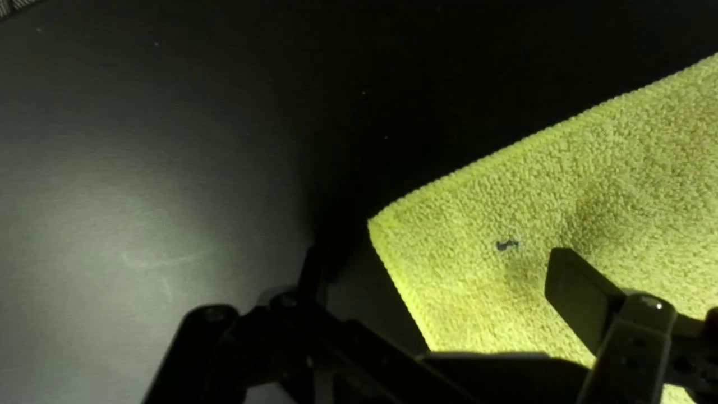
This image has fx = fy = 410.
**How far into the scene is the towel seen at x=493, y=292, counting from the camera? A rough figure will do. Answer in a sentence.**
The towel seen at x=493, y=292 lies at roughly 16 centimetres from the camera.

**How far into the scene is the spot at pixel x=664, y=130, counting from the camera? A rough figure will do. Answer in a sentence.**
The spot at pixel x=664, y=130 lies at roughly 15 centimetres from the camera.

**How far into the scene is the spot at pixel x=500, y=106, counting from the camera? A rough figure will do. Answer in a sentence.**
The spot at pixel x=500, y=106 lies at roughly 15 centimetres from the camera.

